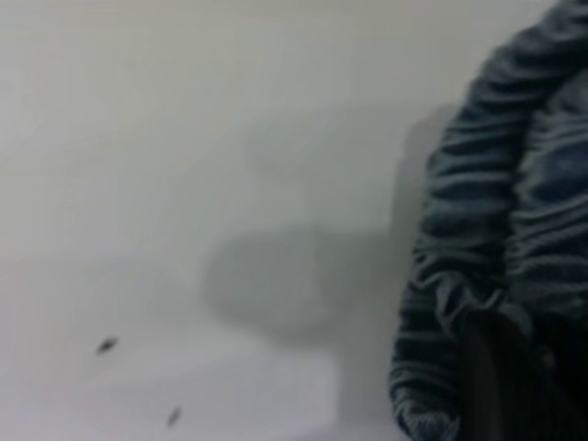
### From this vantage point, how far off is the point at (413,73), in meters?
0.19 m

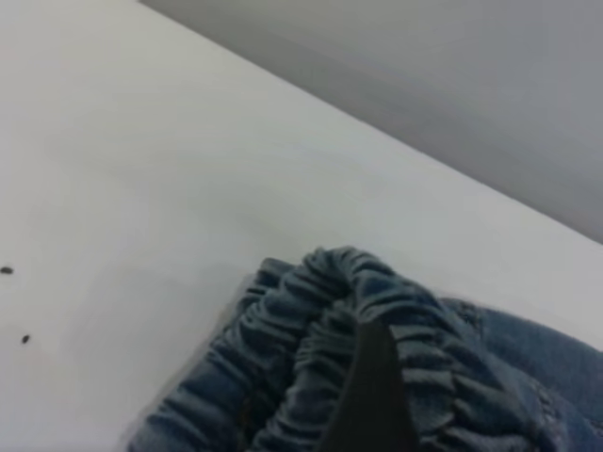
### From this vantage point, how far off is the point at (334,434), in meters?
0.08 m

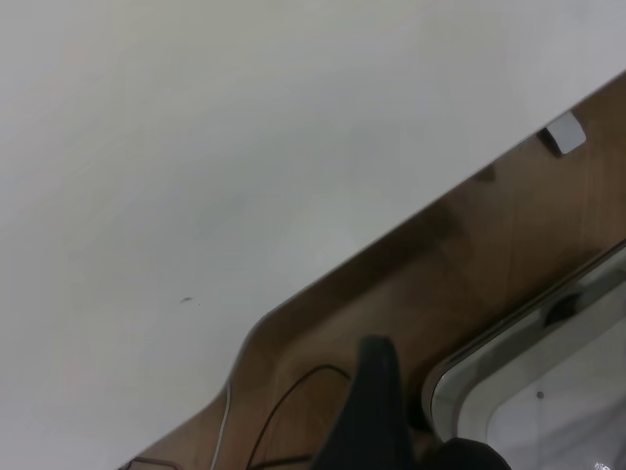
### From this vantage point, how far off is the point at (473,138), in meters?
0.41 m

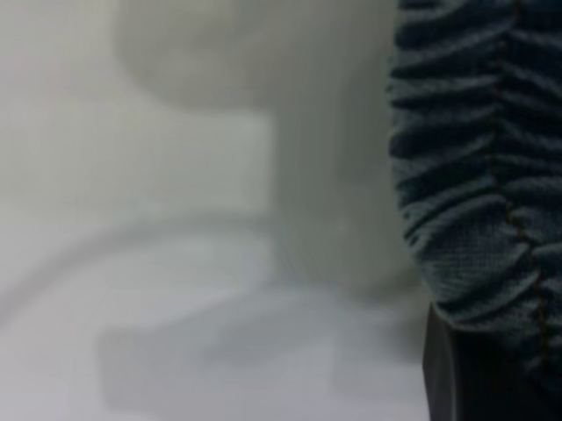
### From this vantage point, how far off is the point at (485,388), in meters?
0.09 m

